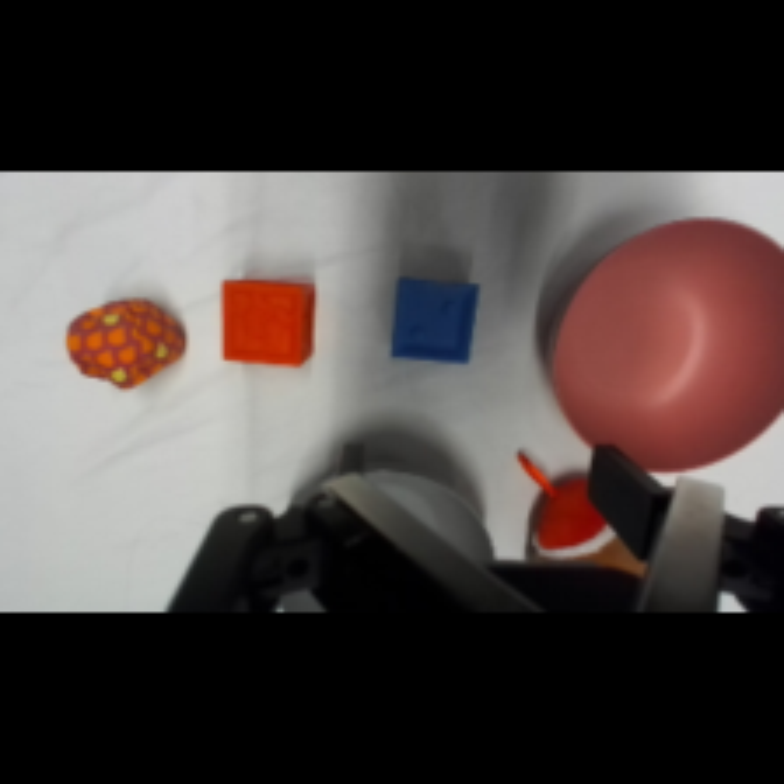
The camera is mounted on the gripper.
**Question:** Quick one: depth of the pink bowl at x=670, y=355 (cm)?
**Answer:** 34.9 centimetres

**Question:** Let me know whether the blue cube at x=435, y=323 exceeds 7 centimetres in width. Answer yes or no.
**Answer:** no

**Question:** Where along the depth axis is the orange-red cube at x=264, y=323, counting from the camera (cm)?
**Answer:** 29.8 centimetres

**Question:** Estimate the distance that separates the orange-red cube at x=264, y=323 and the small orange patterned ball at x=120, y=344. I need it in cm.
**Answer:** 10.1 centimetres

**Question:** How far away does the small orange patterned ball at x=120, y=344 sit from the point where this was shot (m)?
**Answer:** 0.296 metres

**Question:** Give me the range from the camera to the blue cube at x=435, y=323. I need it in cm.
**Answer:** 30.0 centimetres

